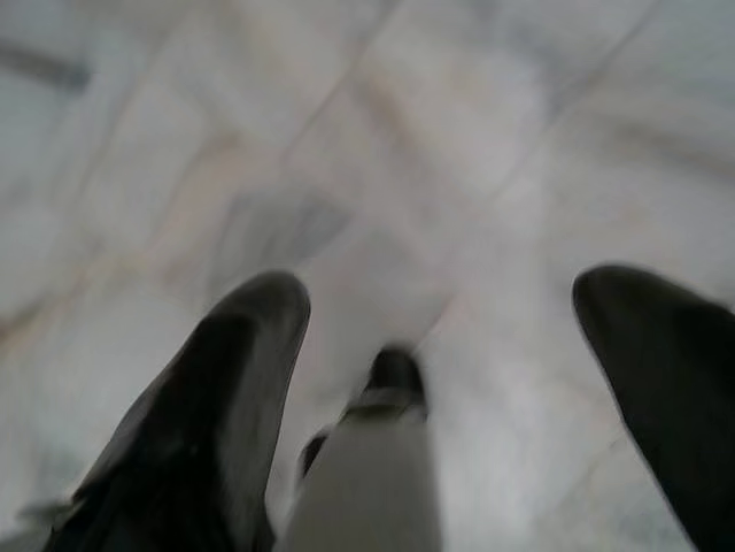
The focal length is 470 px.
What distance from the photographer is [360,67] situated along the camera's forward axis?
0.666 m

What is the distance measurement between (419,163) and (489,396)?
1.071ft

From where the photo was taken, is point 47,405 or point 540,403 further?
point 47,405

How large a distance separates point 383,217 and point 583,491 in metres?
0.444

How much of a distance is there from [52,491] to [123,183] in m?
0.522

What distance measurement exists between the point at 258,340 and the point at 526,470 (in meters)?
0.631

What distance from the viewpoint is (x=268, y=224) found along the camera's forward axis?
0.666 meters

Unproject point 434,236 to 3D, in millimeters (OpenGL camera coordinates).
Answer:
(90, 51, -632)

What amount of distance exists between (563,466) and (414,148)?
465mm

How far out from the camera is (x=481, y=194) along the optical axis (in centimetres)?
62.7

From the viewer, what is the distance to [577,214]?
24.16 inches

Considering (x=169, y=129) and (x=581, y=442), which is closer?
(x=581, y=442)

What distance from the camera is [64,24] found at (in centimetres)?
84.9

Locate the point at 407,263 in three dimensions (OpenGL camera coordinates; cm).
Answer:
(5.3, 1.4, -63.5)

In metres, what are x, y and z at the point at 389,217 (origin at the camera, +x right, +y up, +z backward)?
(0.030, 0.077, -0.641)

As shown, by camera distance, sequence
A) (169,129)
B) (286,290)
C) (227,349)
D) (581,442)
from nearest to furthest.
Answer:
1. (227,349)
2. (286,290)
3. (581,442)
4. (169,129)

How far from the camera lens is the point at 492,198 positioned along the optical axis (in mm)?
625

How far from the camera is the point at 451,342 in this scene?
0.622 metres

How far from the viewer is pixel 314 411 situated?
2.134 feet

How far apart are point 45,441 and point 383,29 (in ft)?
2.796

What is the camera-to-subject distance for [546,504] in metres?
0.603

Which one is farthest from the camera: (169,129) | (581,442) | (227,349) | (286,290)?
(169,129)
